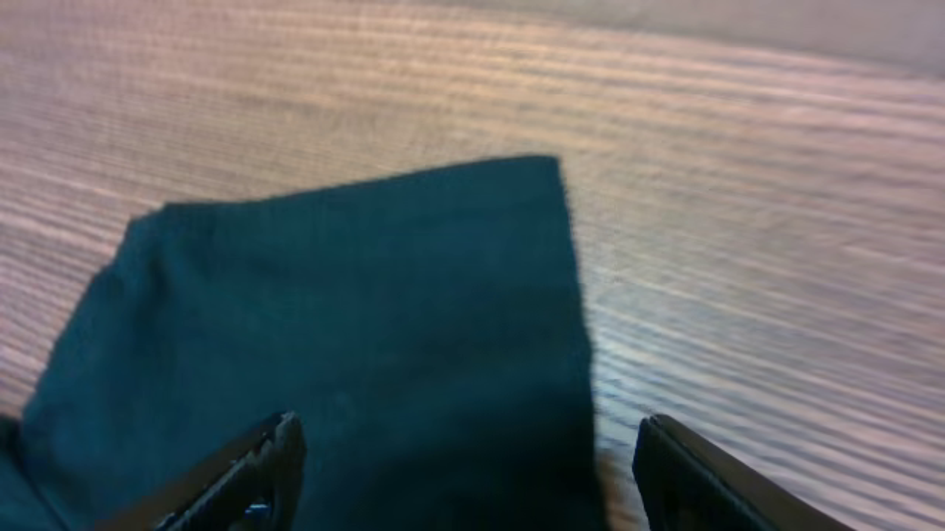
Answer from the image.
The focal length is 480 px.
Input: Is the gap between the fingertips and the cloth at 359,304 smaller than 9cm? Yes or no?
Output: Yes.
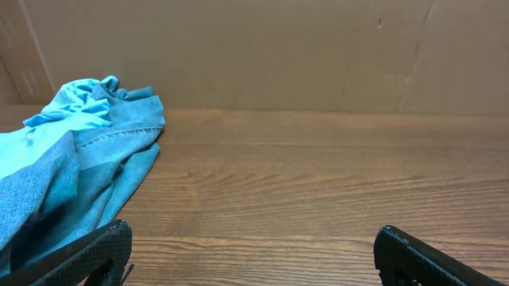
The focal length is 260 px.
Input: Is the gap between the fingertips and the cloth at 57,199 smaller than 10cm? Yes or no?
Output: No.
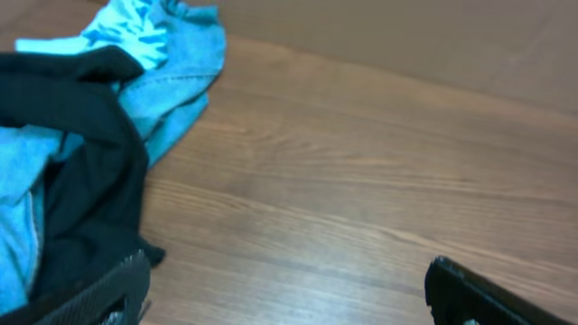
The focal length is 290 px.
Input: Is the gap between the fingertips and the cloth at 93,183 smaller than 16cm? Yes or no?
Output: No.
